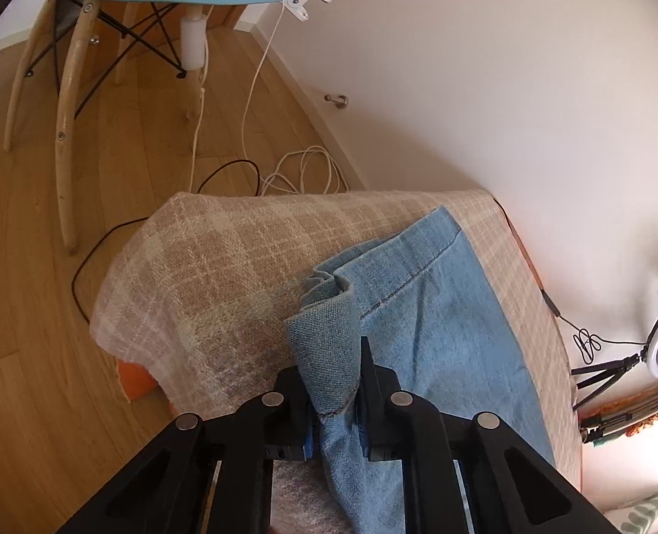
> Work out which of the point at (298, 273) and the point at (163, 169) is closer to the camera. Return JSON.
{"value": "point at (298, 273)"}
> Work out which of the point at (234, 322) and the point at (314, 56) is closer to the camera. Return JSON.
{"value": "point at (234, 322)"}
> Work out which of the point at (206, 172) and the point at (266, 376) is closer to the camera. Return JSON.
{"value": "point at (266, 376)"}
